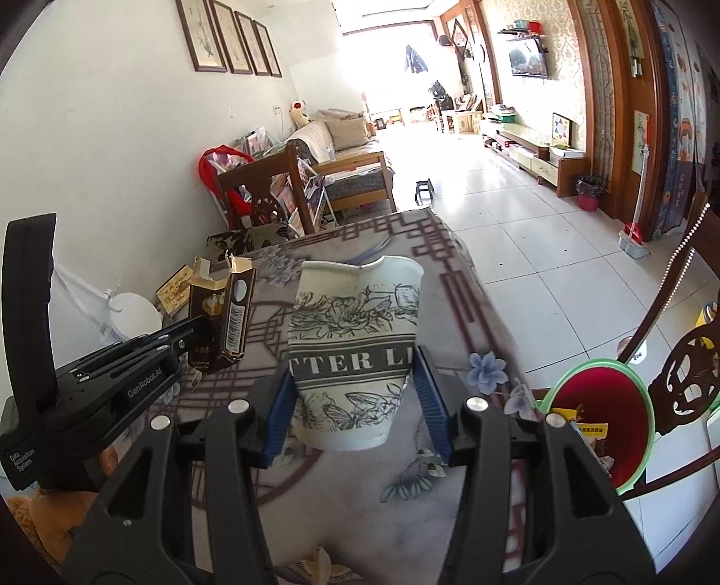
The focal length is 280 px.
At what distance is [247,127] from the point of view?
1.59 metres

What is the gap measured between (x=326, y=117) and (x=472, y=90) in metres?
2.54

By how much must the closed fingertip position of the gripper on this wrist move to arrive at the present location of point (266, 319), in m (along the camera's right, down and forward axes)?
(-0.181, 0.035, 0.390)

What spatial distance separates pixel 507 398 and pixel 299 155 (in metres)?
2.12

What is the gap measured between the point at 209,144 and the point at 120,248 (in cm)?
81.7

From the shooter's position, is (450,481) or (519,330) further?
(519,330)

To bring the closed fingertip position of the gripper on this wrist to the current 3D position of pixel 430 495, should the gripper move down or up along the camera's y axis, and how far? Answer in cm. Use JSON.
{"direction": "down", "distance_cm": 19.3}

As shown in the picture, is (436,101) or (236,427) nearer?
(236,427)

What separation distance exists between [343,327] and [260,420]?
0.05 meters

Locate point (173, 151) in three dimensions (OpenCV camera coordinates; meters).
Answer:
(-0.786, -0.559, 0.884)

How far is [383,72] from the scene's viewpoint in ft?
12.69

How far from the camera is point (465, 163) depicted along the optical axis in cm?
290.6

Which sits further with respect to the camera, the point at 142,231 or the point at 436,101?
the point at 436,101

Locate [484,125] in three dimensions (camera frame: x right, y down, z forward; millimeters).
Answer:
(1711, -2127, 3014)

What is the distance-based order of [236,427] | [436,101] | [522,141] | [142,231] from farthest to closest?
[436,101] > [522,141] > [142,231] > [236,427]

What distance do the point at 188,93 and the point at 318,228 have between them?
121.8cm

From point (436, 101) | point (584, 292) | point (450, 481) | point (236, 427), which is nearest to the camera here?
point (236, 427)

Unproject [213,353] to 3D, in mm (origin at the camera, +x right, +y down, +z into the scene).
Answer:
(-105, 51, 177)

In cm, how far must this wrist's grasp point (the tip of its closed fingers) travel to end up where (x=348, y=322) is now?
2.6

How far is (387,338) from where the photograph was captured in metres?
0.12

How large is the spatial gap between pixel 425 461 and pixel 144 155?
3.938 feet

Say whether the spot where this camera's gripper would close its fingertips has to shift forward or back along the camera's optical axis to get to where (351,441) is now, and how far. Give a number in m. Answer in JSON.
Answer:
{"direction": "back", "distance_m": 0.029}

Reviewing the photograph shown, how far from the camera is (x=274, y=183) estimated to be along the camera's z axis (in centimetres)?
106.3

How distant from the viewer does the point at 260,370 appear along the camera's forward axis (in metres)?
0.42

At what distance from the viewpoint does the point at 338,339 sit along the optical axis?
4.38 inches

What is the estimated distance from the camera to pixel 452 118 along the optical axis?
3.77 m

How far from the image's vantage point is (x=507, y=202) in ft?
6.64
